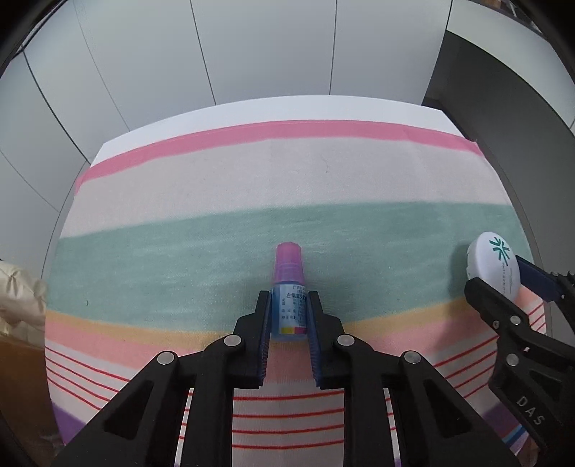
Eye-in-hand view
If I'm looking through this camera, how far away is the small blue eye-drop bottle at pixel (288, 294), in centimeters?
approximately 11 centimeters
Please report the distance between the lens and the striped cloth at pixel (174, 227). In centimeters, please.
approximately 16 centimeters
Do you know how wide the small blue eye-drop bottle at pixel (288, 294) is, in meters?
approximately 0.02 meters
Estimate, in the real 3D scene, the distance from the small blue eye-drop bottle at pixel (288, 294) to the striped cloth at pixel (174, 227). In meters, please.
approximately 0.10 meters
